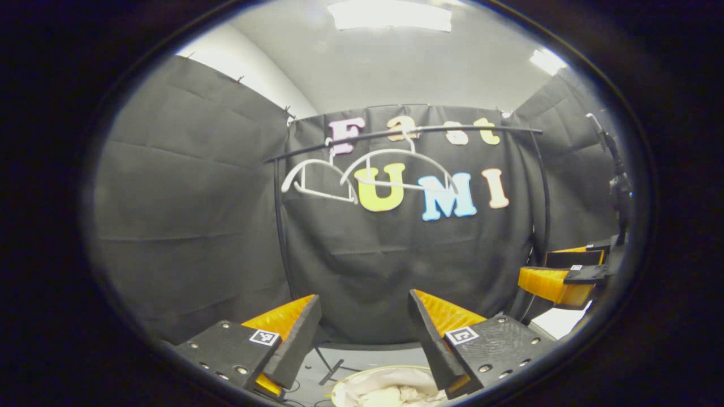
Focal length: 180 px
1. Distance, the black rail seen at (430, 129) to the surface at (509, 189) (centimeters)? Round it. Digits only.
94
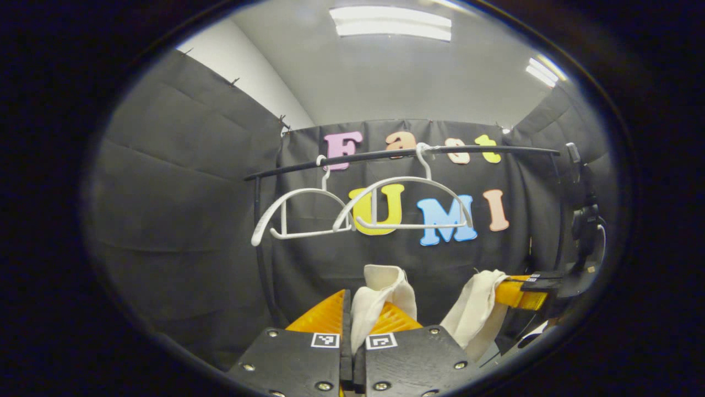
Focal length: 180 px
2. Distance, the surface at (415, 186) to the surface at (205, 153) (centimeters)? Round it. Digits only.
122
